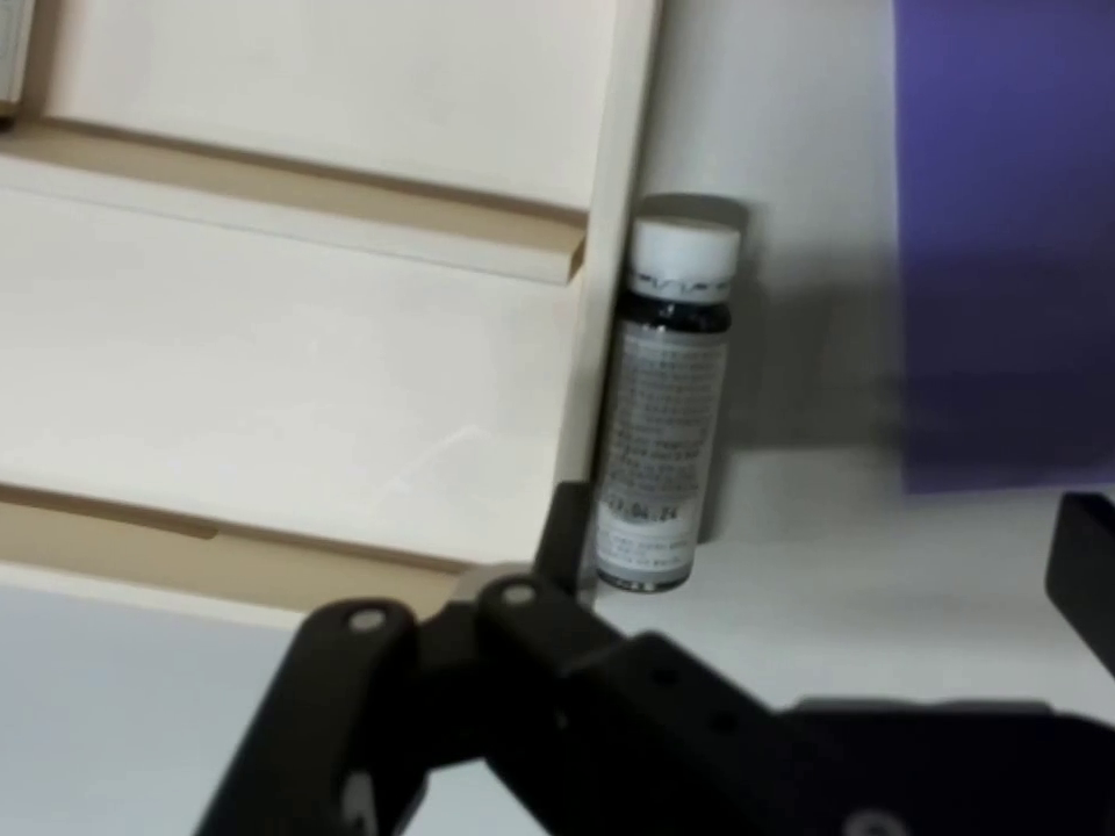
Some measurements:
Could you tell me whether the small white bottle at pixel (667, 375) would fit into a gap 0.01 m wide? no
How far from the camera would you say the white cap is? about 0.162 m
How wide do my fingers need to spread to hold the white cap? about 0.021 m
Find the depth of the small white bottle at pixel (667, 375). about 0.168 m
Guess the length of the small white bottle at pixel (667, 375). about 0.079 m
